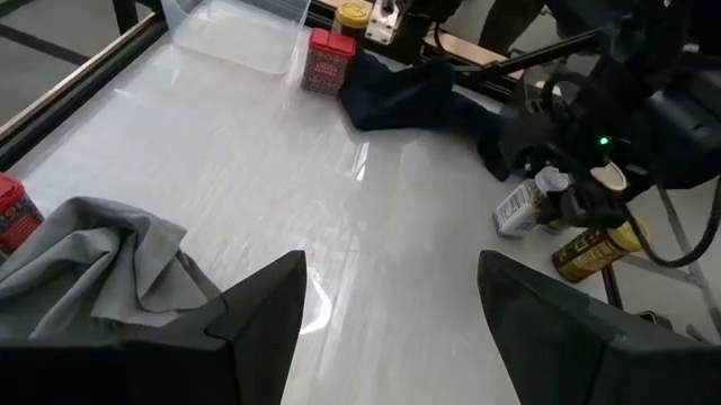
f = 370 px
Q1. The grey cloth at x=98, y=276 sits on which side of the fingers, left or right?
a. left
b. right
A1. a

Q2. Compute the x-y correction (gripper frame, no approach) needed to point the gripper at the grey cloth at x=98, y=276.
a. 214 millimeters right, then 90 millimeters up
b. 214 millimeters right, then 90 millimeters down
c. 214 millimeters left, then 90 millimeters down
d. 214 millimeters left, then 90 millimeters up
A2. c

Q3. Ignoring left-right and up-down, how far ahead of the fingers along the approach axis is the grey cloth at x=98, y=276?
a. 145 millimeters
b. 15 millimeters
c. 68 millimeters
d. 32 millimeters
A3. a

